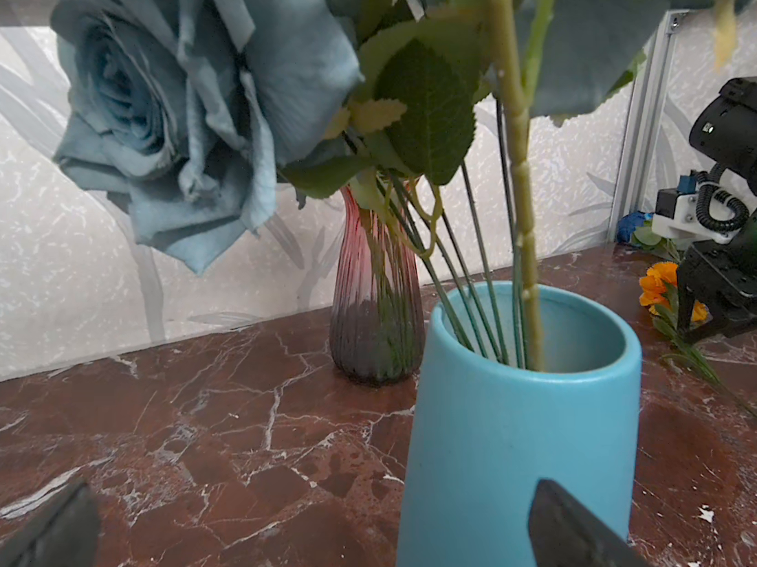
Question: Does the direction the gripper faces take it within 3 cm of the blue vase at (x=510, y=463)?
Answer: no

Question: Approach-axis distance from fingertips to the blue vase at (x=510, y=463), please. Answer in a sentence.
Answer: Moving straight along its axis, the tool tip reaches the level of the blue vase at (x=510, y=463) after 3.9 cm.

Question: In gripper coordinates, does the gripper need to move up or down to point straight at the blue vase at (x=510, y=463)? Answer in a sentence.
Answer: In the tool frame, pointing straight at the blue vase at (x=510, y=463) requires the gripper to move down.

